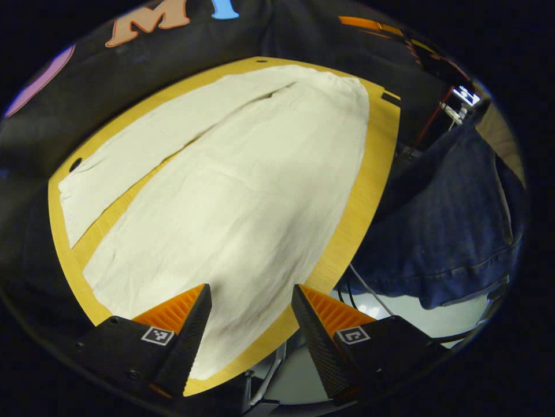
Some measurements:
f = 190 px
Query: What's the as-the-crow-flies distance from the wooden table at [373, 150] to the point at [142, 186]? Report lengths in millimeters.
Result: Around 354 millimeters.
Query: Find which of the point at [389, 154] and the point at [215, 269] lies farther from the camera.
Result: That would be the point at [389, 154].
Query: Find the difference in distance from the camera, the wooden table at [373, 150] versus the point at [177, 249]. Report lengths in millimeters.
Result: Approximately 83 millimeters.
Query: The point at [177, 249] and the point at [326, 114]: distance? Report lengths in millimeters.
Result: Straight line: 330 millimeters.
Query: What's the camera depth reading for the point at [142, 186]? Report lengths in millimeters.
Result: It's about 207 millimeters away.
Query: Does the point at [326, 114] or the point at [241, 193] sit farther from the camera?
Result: The point at [326, 114], I'd say.
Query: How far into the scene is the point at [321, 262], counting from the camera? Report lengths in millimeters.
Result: That's 174 millimeters.
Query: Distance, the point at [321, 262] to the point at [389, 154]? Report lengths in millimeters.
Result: That's roughly 235 millimeters.
